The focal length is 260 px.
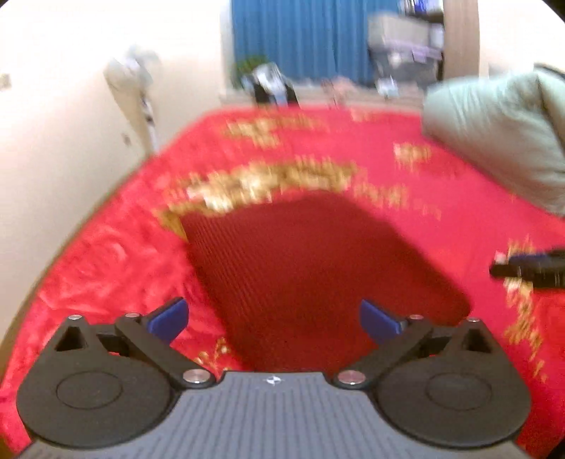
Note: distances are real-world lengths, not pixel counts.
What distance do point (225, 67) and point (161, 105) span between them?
1.917 feet

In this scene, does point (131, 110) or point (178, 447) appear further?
point (131, 110)

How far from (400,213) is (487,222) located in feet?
0.710

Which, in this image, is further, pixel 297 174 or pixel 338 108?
pixel 338 108

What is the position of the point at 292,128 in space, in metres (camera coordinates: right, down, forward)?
(0.070, -0.439, 1.008)

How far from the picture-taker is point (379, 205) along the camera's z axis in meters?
0.488

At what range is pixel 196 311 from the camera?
30.4 centimetres

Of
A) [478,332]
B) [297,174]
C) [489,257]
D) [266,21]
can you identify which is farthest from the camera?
[266,21]

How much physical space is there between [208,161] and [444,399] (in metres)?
0.784

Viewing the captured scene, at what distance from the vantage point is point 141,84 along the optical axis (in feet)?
4.738

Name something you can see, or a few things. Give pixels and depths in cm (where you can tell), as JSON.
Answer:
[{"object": "grey-green pillow", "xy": [501, 134]}, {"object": "red flowered bedspread", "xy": [106, 282], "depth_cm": 34.2}, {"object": "dark red knitted garment", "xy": [310, 261], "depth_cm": 25.6}]

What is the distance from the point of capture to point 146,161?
1.979 meters

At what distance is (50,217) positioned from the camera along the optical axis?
1013 mm

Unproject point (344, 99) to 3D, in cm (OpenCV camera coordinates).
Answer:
(52.7, -104.6, 177.9)

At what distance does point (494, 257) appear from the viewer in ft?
1.110

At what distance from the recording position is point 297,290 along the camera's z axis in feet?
0.765

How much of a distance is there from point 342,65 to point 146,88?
5.839 feet

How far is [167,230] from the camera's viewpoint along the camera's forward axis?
0.454 metres
